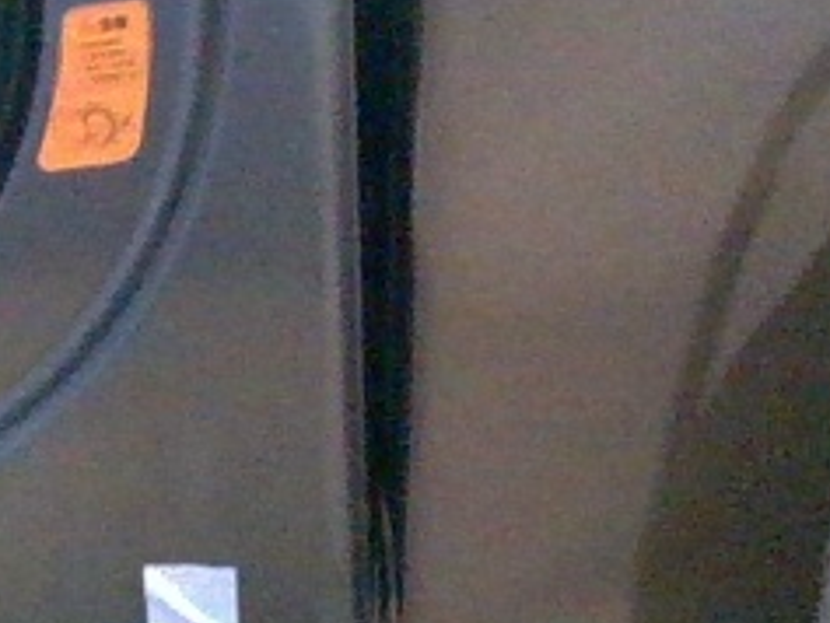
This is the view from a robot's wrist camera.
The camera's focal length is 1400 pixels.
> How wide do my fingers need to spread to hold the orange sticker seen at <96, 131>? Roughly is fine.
My estimate is 3 cm.
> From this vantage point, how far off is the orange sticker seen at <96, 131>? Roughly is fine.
Roughly 41 cm from the viewpoint.
